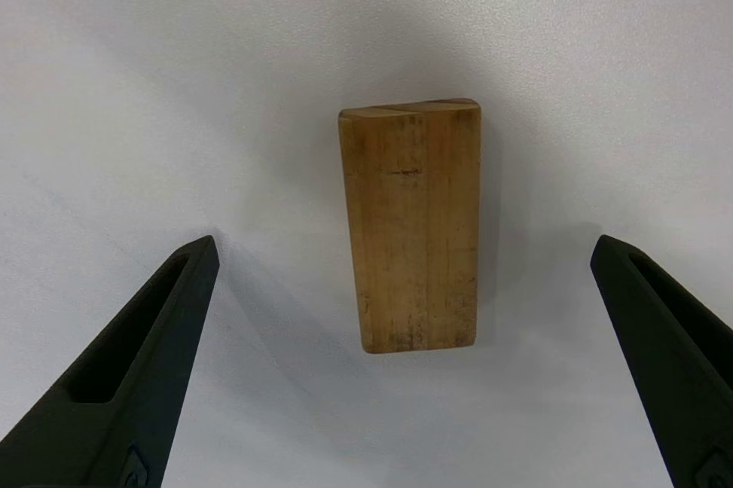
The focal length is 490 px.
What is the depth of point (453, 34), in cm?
12.0
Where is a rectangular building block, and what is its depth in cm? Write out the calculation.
Position in the image: (411, 226)
Edge pixels: (349, 232), (478, 221)
Size in the image = √((478 - 349)² + (232 - 221)²) = 129 px
Real size ≈ 3.1 cm
Distance from the camera = focal length × real size / size in the image = 490 × 3.1 / 129 = 11.8 cm
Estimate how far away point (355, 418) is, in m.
0.175
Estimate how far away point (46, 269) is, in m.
0.144
